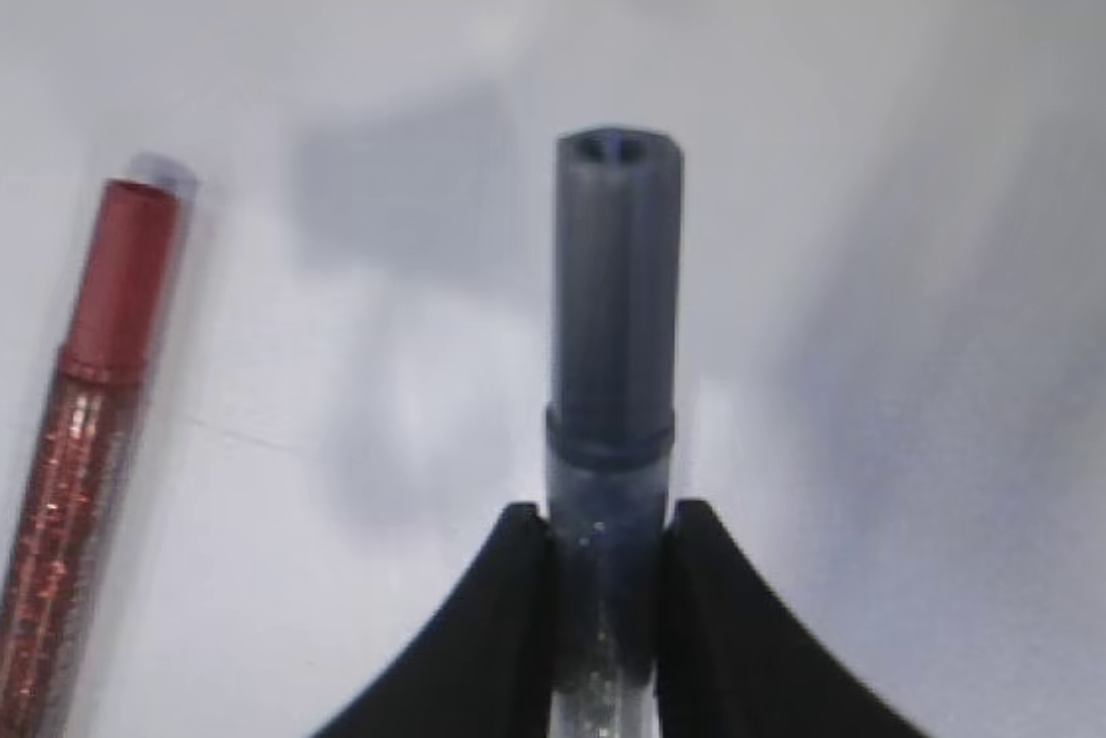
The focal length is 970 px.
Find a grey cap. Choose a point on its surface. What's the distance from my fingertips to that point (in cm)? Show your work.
Where the fingertips would meet: pixel (599, 530), depth: about 12.1 cm
Grey cap: pixel (614, 335), depth: about 9.2 cm
Forward = object depth - fingertip depth = 9.2 - 12.1 = -2.9 cm
Right of the fingertips: about 0.2 cm
Down from the fingertips: about -2.5 cm
Distance = sqrt(forward^2 + right^2 + down^2) = sqrt((-2.9)^2 + 0.2^2 + (-2.5)^2) = 3.8 cm
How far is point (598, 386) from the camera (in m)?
0.095
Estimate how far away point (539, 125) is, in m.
0.165
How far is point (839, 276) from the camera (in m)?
0.170
